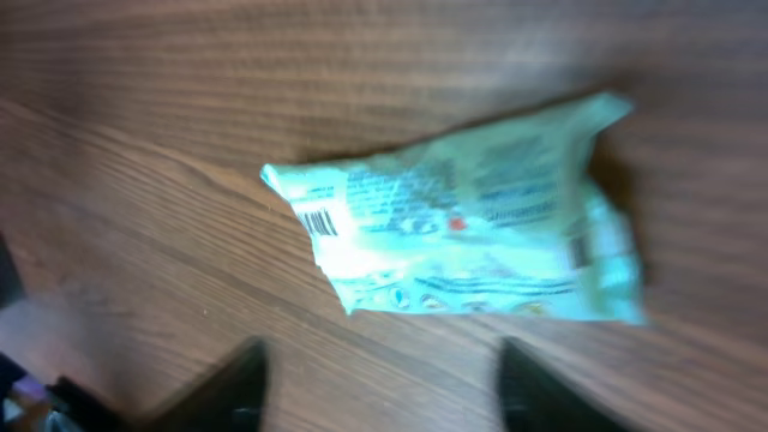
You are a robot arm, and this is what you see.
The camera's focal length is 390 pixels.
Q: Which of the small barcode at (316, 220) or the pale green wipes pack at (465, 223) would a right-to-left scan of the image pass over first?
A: The pale green wipes pack
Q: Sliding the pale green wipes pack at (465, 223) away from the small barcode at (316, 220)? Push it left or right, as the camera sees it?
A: Right
